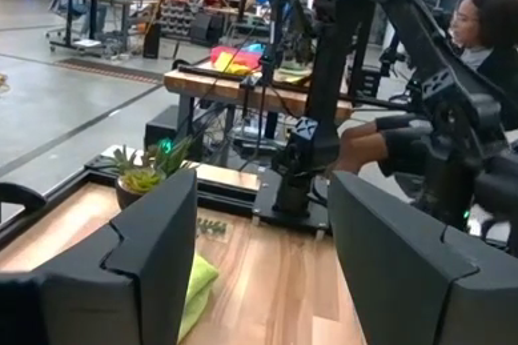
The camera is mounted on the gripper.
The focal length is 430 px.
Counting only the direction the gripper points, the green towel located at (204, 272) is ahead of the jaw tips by 323 millimetres.
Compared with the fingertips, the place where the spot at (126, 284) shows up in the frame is lower.
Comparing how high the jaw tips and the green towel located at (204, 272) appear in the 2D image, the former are higher.
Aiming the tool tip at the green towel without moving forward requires 44 millimetres left and 294 millimetres down.
